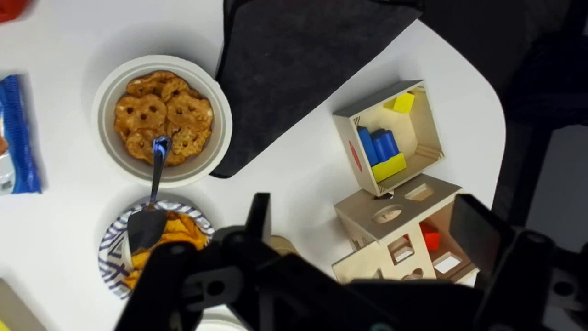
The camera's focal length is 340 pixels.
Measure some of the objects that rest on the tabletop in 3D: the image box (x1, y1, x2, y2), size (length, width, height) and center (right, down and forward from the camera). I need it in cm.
1. white bowl: [92, 55, 232, 188], [15.2, 14.9, 6.1], [-15.8, -5.4, 42.4] cm
2. wooden shape sorter box: [333, 80, 444, 196], [14.5, 14.4, 6.0], [14.7, -4.5, 52.4] cm

